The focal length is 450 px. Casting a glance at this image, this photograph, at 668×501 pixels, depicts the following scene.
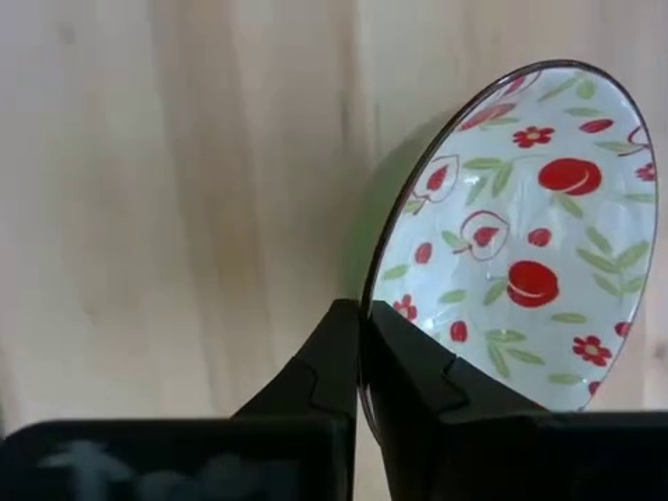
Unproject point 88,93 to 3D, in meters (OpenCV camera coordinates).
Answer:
(-0.080, -0.051, 0.144)

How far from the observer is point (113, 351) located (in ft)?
0.520

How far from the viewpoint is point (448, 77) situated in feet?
0.570

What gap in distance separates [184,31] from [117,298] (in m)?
0.094

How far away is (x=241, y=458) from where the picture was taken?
3.5cm

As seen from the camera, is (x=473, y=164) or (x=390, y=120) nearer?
(x=473, y=164)

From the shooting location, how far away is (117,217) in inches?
5.99

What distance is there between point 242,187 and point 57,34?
0.074m

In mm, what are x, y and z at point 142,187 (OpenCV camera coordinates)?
(-65, -22, 153)

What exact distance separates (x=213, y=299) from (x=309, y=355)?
9.7cm

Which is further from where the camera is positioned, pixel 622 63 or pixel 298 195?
pixel 622 63

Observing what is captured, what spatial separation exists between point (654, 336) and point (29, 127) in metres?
0.276

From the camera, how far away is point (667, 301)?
0.715ft

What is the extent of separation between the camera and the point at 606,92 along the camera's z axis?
0.128 metres

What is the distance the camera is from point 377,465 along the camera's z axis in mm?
194

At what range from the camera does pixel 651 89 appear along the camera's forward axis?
0.649 feet

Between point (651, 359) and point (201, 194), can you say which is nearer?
point (201, 194)

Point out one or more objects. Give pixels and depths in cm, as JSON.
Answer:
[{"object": "patterned bowl", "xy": [517, 230], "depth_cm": 16.3}]
